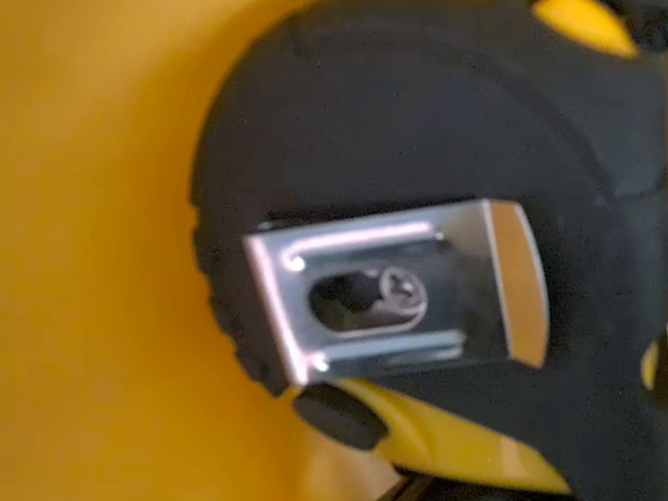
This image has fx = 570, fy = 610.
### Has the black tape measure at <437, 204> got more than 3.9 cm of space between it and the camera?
Yes

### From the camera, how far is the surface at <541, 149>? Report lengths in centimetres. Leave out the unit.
5.7

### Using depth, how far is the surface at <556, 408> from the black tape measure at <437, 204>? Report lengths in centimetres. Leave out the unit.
2.7

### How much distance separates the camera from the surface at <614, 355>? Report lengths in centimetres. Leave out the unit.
5.8

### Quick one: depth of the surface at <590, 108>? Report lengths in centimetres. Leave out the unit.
5.5

